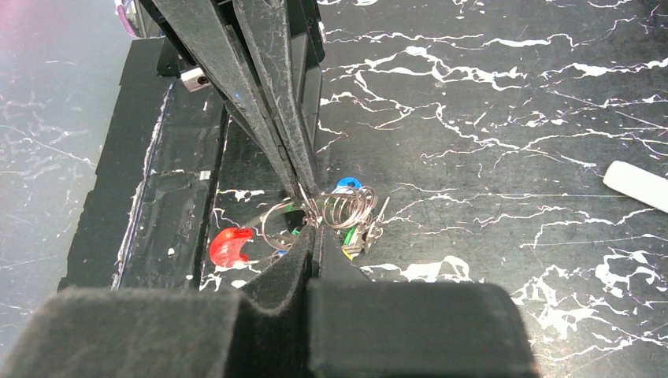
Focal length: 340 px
What's the straight distance from the spot at (504,275) over to the spot at (207,258)? Report lengths in centimeters. Round it.
Answer:
Around 24 cm.
Tell me the distance from the viewpoint to the spot at (168,303). Report lengths in centimeters. Round it.
Answer:
3 cm, roughly.
Taking depth into account, what's the distance between the spot at (168,303) and the spot at (128,118)? Report lengths in centimeters. Round it.
Answer:
Best guess: 38 cm.
